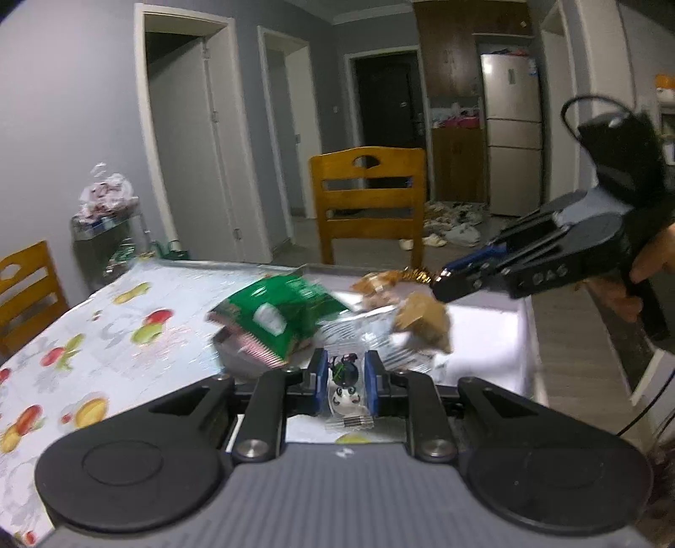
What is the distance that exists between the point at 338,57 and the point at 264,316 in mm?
4303

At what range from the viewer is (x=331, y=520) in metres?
0.040

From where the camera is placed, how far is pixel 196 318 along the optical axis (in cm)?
42.3

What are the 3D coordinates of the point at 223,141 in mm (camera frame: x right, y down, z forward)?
(-956, -1119, 2206)

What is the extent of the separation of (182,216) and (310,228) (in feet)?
4.420

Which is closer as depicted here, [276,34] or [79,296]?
[79,296]

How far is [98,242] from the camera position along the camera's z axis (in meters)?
1.108

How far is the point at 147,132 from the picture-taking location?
4.500 ft

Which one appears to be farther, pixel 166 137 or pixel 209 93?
pixel 166 137

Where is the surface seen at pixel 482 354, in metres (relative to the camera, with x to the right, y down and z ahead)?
(0.139, 0.073, 0.285)

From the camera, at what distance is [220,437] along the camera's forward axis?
0.231 ft

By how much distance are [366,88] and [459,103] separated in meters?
1.281

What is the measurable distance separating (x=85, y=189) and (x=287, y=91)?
108.48 inches

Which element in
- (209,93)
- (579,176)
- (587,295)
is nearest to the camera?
(587,295)

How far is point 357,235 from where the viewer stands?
3.829ft

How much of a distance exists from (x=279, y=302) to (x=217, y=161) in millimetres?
2420

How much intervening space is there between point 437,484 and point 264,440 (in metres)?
0.038

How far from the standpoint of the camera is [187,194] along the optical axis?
8.106 feet

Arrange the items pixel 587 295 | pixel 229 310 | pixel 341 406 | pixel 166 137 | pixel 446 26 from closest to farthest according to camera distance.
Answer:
pixel 341 406 → pixel 229 310 → pixel 587 295 → pixel 166 137 → pixel 446 26

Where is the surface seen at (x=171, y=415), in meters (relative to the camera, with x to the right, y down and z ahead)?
(-0.044, 0.034, 0.066)

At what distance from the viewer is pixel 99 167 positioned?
97.4 cm

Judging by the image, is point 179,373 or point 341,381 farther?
point 179,373

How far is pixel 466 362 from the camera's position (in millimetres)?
279
